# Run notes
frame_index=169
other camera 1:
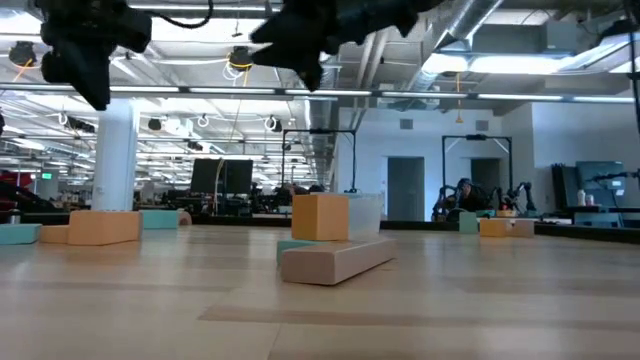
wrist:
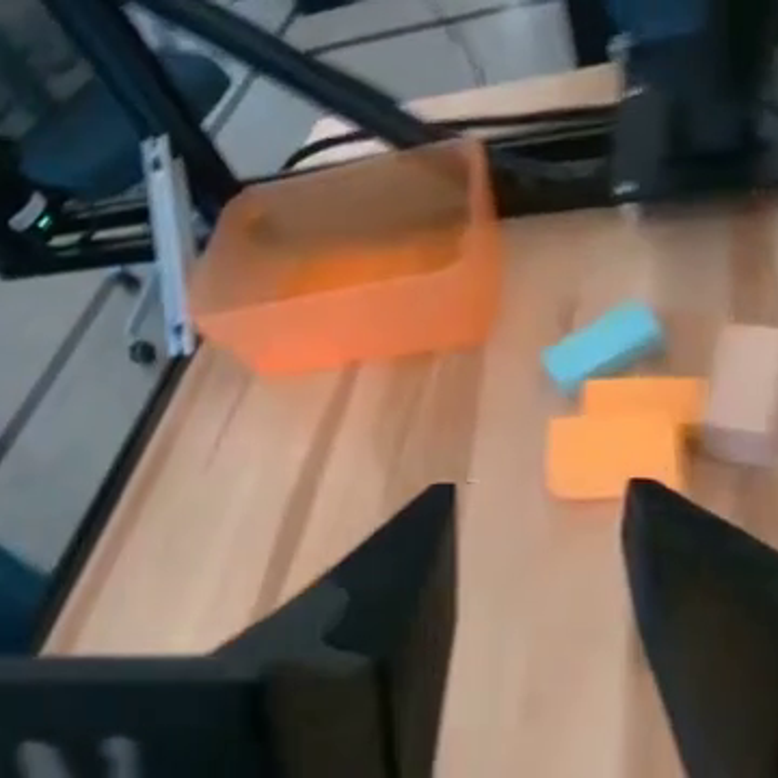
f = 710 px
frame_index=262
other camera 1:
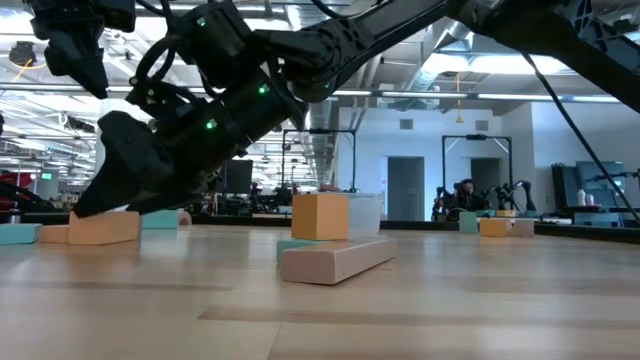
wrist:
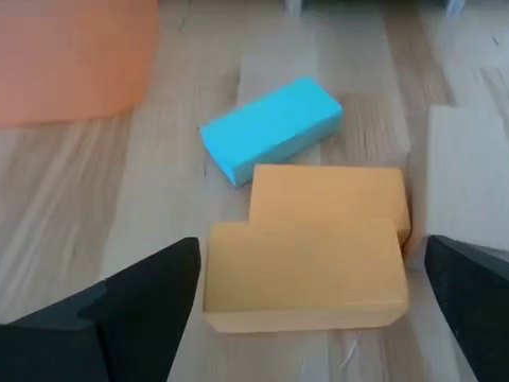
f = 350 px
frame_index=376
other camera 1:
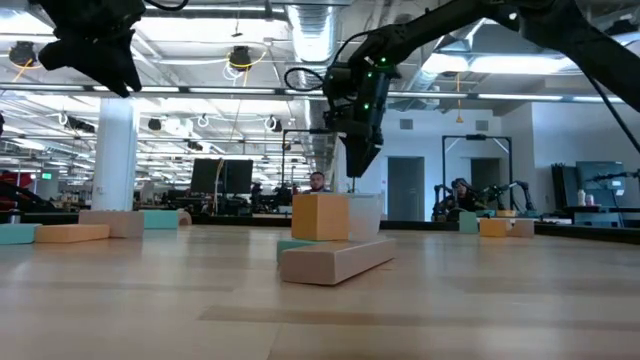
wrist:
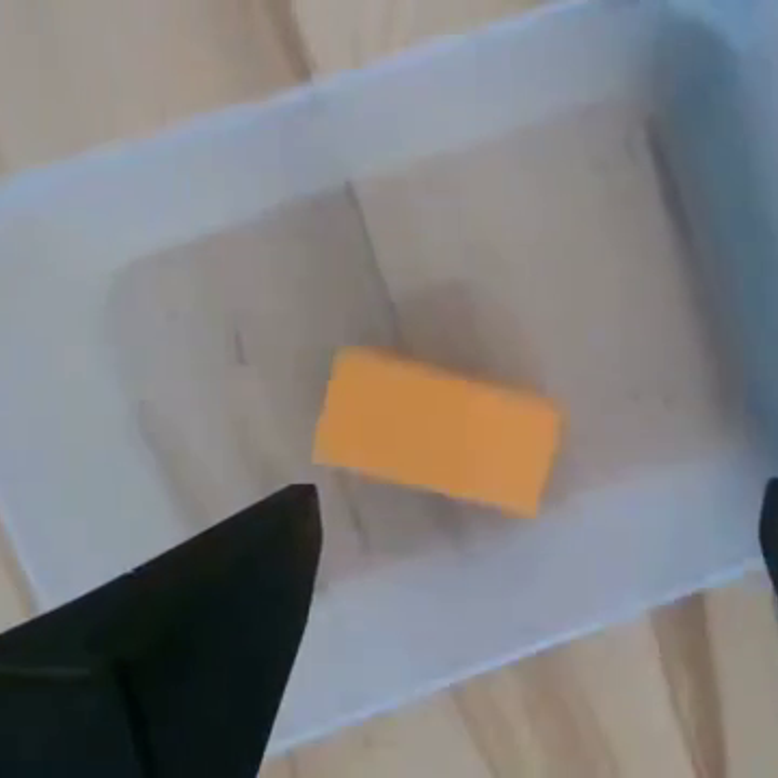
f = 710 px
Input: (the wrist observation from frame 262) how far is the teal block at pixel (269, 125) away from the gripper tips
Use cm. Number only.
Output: 7.1
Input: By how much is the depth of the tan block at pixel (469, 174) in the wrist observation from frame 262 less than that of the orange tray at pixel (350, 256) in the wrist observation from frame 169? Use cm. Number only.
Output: 40.3
